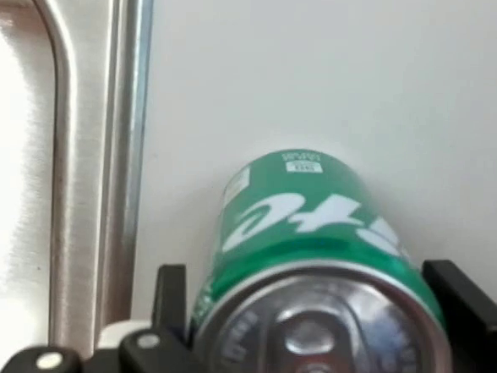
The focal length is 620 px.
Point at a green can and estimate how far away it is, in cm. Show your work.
Pixel: (315, 309)
Edge pixels: (202, 288), (431, 291)
Size in the image = sqrt((431 - 202)^2 + (291 - 288)^2) = 229 px
True size: about 4.8 cm
Depth = focal length * true size / size in the image = 620 * 4.8 / 229 = 13.0 cm
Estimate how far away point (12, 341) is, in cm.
40.4
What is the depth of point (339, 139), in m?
0.219
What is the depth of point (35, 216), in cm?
37.0
